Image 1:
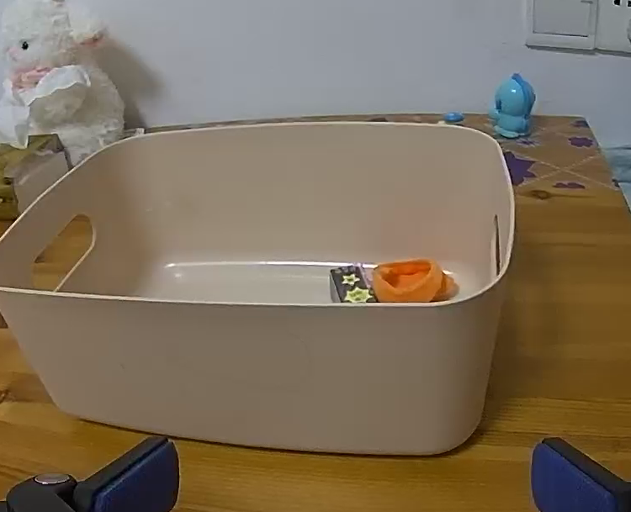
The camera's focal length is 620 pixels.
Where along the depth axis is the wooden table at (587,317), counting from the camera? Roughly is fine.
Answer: 0.41 m from the camera.
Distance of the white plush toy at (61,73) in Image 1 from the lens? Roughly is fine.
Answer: I'd estimate 0.68 m.
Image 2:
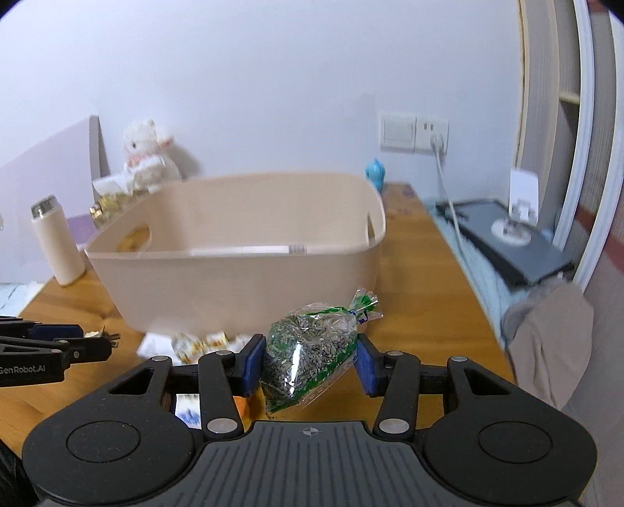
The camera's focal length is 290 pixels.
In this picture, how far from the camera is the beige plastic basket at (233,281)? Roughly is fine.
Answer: It's 0.21 m away.
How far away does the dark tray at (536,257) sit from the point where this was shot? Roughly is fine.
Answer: It's 0.45 m away.
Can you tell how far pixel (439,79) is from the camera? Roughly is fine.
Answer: Pixel (439,79) sits about 0.52 m away.
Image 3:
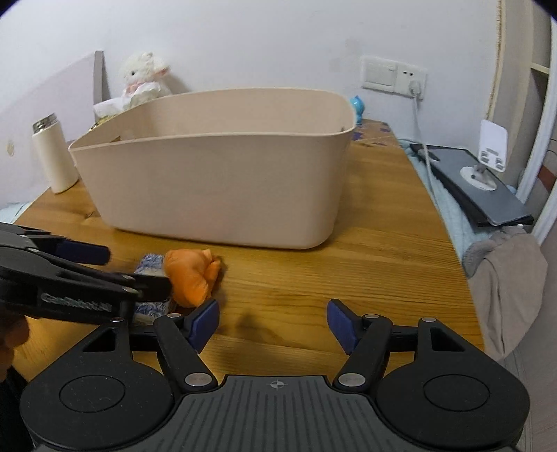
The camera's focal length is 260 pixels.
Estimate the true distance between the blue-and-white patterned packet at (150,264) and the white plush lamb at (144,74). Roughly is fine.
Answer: approx 0.59 m
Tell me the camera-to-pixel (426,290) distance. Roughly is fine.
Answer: 0.21 m from the camera.
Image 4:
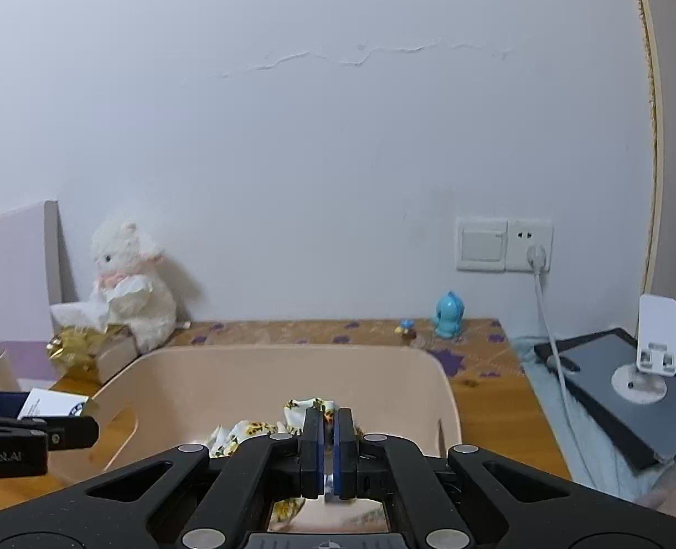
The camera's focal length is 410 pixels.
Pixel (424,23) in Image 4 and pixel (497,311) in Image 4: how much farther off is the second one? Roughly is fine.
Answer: By about 0.13 m.
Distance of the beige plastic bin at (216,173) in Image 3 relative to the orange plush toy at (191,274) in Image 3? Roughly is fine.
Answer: About 0.08 m.
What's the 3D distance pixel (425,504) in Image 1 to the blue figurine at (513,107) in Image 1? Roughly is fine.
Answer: Estimated: 0.48 m.
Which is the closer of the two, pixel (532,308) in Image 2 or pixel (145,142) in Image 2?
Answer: The closer one is pixel (532,308) in Image 2.
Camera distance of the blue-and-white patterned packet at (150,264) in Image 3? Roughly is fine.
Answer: Around 0.21 m.
